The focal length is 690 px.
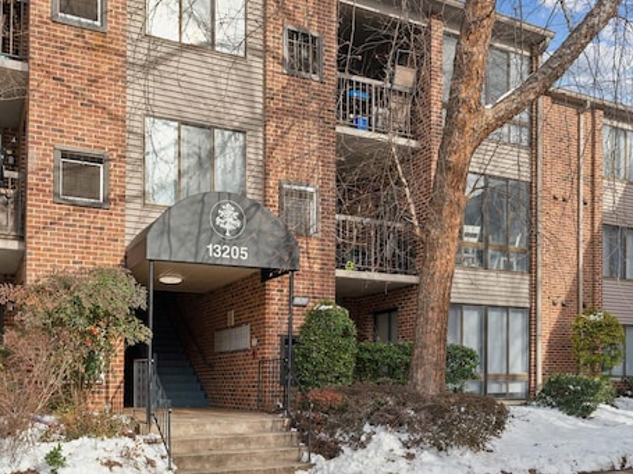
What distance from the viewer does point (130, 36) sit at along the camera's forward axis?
40.1 feet

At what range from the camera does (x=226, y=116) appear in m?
13.0

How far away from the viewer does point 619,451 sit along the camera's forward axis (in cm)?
1083

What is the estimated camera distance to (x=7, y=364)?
9.19 metres

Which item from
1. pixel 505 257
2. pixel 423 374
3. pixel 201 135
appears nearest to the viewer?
pixel 423 374

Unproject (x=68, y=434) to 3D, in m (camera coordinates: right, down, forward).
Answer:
(-2.99, 2.38, 8.15)

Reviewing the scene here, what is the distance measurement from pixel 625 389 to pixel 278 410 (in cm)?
1175

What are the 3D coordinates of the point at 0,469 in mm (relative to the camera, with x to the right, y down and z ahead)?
(-3341, 2459, 7108)

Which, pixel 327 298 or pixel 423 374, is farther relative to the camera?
pixel 327 298

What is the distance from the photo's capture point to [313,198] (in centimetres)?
1365

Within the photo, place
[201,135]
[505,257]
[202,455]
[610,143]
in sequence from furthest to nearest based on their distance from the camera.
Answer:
1. [610,143]
2. [505,257]
3. [201,135]
4. [202,455]

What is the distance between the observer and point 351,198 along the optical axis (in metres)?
16.3

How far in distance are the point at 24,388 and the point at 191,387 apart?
7.19 m

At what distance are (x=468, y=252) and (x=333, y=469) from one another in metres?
8.65

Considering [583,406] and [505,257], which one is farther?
[505,257]

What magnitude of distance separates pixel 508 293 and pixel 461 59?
8033mm

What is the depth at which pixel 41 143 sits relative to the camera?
1114 cm

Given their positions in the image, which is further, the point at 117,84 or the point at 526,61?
the point at 526,61

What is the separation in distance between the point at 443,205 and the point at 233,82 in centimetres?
511

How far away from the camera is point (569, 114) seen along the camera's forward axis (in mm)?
18967

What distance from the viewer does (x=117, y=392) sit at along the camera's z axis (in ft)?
36.8

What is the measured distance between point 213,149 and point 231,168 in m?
0.50

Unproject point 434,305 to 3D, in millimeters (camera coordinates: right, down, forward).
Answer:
(1739, 1007, 10272)
